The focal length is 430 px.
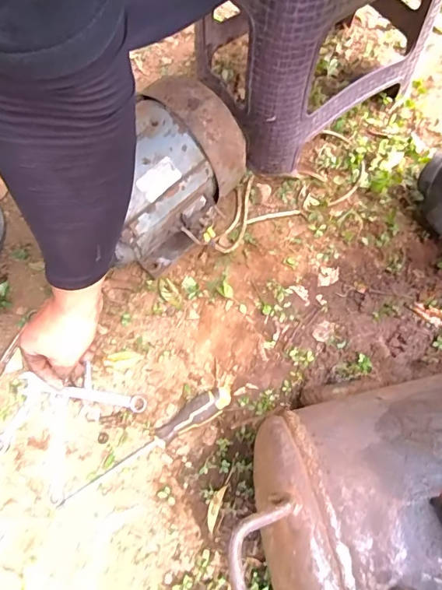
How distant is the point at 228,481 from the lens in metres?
0.535

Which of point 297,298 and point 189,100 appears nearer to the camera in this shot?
point 189,100

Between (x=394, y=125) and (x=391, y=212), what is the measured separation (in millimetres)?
143

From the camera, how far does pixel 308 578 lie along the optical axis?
0.263m

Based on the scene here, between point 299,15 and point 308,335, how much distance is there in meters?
0.374

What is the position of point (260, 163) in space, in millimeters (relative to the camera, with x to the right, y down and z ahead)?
(60, -200, 658)

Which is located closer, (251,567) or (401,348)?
(251,567)

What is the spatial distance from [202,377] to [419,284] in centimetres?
32.9

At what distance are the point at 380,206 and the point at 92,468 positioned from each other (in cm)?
53.8

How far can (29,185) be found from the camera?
0.310 meters

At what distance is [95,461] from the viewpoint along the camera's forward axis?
1.800 feet

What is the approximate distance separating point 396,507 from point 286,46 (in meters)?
0.449

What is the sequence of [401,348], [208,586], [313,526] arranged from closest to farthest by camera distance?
[313,526], [208,586], [401,348]

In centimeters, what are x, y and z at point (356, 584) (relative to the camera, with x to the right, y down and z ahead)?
(7.9, 17.0, 25.5)

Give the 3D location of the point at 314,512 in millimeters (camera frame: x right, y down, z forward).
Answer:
(61, 140, 280)

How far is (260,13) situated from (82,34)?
298 mm

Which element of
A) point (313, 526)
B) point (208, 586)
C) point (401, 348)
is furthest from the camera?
point (401, 348)

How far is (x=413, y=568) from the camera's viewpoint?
0.844 ft

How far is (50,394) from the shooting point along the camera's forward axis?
0.574m

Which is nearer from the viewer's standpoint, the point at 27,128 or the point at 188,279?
the point at 27,128

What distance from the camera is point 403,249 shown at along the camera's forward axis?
626 millimetres

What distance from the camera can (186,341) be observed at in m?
0.599

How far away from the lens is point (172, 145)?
0.514 metres
